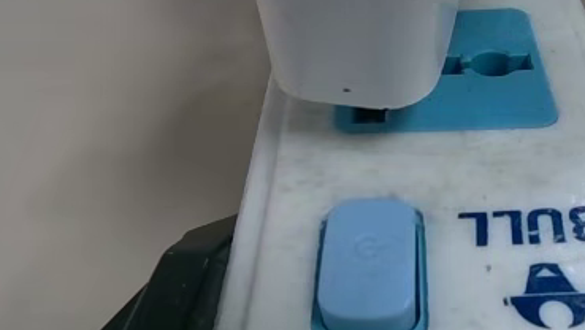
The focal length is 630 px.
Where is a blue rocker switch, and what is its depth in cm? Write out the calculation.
Location: (368, 272)
Endpoints: (318, 269), (419, 271)
Apparent size = √((419 − 318)² + (271 − 269)²) = 101 px
Real size ≈ 1.1 cm
Distance from the camera = focal length × real size ÷ apparent size = 630 × 1.1 ÷ 101 = 6.9 cm
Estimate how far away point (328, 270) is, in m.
0.067
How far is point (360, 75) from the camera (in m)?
0.073
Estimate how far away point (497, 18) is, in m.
0.102
